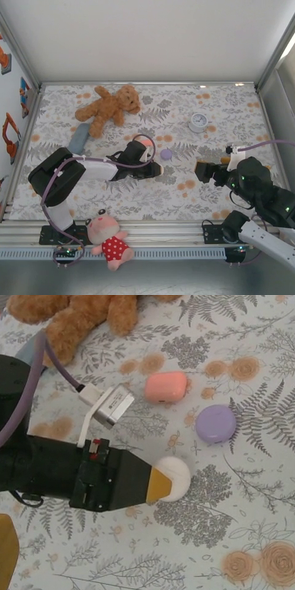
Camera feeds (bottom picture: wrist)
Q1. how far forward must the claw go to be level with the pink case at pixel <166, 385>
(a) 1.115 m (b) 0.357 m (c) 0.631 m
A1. b

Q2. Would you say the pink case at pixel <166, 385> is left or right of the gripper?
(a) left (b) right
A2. a

